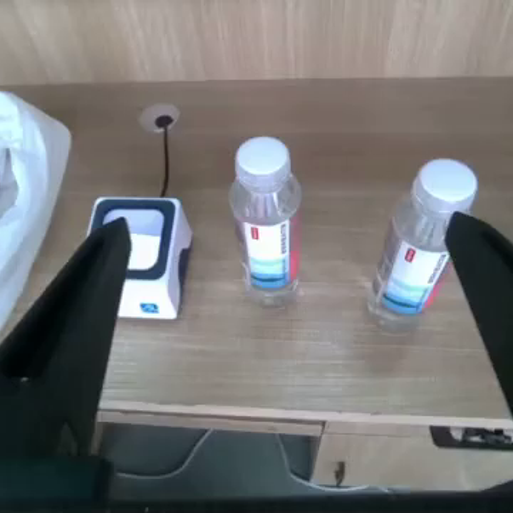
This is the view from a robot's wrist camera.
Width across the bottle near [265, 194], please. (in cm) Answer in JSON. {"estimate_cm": 5.0}
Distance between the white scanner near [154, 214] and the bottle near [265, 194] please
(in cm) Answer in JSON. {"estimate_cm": 17.5}
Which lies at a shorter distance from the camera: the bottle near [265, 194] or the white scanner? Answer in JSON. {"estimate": "bottle"}
